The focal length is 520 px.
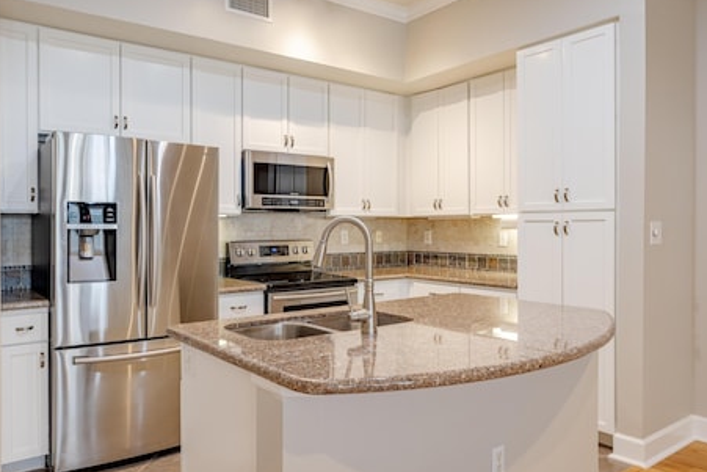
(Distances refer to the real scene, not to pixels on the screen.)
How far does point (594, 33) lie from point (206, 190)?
242 centimetres

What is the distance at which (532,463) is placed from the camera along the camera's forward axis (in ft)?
6.31

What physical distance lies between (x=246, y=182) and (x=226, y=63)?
0.83 m

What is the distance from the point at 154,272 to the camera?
9.24 ft

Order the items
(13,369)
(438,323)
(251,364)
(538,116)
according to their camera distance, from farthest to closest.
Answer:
(538,116) > (13,369) > (438,323) > (251,364)

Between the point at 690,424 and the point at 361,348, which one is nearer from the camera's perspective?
the point at 361,348

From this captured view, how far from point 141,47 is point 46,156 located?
96cm

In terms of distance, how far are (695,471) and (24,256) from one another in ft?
12.8

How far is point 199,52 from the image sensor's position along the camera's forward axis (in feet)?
11.0

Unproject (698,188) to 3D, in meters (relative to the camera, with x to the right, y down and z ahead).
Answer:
(2.06, -0.28, 3.37)

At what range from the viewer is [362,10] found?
3949 millimetres

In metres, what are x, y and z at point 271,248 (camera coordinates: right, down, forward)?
(-0.64, 0.10, 3.98)

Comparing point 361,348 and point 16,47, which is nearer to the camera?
point 361,348

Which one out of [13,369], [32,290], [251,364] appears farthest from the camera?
[32,290]

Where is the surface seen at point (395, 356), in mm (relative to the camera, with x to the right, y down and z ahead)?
(110, 328, 1437)

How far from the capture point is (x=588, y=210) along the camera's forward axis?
317 cm

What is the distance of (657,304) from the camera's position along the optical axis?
10.0 feet

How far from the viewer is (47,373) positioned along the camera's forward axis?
8.35 feet

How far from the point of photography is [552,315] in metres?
2.11

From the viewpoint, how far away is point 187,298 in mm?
2951

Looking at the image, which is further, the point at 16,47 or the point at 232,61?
the point at 232,61

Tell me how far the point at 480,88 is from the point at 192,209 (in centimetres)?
241

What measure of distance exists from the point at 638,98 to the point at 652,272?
94cm
